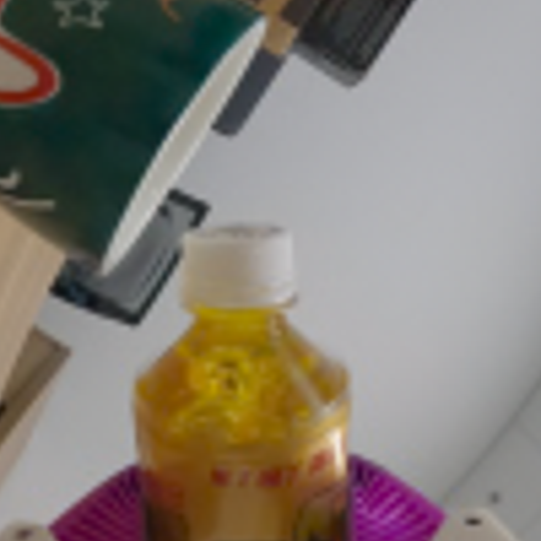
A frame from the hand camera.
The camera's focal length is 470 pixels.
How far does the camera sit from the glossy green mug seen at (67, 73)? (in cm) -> Depth: 8.6 centimetres.
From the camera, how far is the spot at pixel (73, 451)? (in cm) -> Maybe 172.0 centimetres.
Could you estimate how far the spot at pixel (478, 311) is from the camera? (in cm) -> Maybe 173.7 centimetres.
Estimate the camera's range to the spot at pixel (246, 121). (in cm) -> It's 153.0 centimetres away.
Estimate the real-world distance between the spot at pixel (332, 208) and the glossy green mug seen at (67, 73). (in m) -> 1.558 metres or so.
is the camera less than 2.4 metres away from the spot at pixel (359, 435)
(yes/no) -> yes
